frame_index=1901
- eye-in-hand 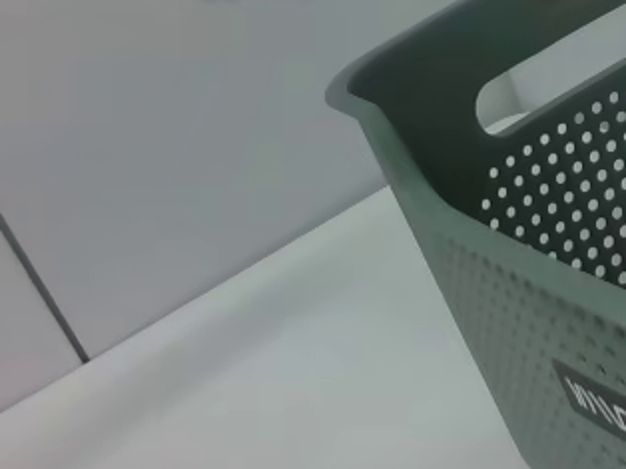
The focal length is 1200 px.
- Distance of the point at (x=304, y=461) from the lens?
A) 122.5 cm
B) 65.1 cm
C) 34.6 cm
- B
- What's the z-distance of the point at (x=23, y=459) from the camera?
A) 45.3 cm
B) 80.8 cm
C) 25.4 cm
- B
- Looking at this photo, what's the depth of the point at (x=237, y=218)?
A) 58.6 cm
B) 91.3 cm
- B
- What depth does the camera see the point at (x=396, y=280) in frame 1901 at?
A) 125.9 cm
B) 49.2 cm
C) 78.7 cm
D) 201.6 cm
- C
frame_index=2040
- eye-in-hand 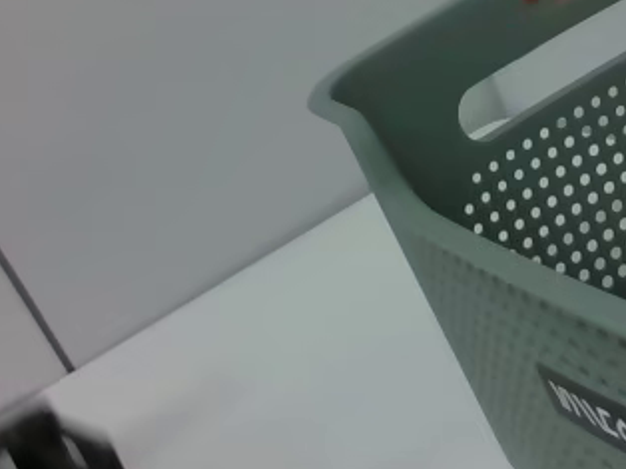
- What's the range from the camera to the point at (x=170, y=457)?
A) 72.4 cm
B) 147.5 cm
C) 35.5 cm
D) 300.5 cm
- A
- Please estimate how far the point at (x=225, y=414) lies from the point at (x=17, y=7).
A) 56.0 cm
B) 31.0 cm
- B
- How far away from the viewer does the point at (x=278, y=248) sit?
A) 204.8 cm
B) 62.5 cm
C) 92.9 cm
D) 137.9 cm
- C
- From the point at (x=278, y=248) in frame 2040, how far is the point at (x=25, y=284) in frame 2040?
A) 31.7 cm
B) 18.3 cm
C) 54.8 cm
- B
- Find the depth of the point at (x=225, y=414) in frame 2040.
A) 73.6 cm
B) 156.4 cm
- A
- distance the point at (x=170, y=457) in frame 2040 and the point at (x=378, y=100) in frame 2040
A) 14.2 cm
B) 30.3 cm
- B
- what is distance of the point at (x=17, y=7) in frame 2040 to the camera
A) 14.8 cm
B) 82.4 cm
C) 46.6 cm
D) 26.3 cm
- B
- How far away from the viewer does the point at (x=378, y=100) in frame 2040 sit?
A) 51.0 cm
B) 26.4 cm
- A
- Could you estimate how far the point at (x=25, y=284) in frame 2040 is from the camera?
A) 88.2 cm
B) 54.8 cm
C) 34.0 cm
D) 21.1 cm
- A
